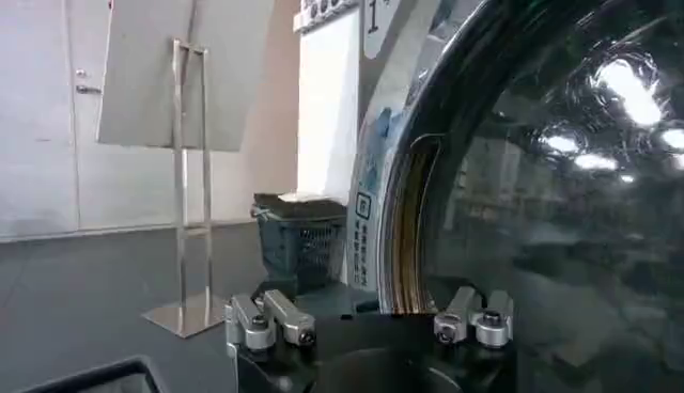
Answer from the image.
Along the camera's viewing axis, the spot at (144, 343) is 1.148 metres out.
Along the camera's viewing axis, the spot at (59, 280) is 1.686 metres out.
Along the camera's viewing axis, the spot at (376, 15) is 0.350 metres out.
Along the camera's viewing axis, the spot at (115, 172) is 2.635 metres out.
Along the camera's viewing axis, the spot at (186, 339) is 1.180 metres out.
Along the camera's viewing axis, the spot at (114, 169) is 2.627 metres out.
